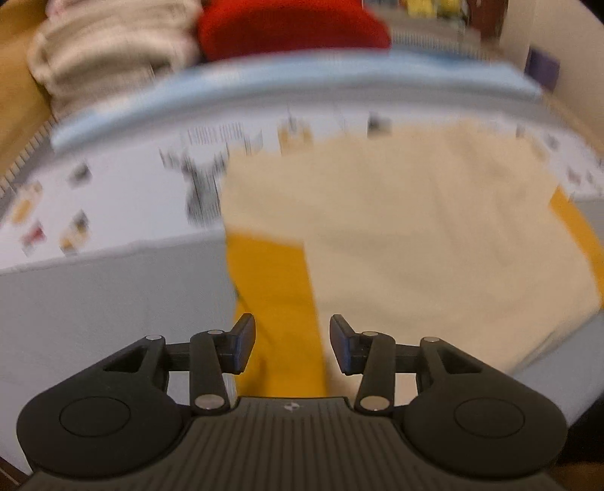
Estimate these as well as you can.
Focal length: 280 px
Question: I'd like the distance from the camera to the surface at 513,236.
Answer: 23.8 centimeters

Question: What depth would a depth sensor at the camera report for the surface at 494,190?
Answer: 27.8 centimeters

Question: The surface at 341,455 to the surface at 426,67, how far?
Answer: 97.7 centimeters

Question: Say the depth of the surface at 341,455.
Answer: 4.4 centimeters

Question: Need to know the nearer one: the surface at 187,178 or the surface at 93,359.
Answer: the surface at 93,359

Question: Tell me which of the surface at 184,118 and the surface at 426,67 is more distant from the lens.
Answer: the surface at 426,67

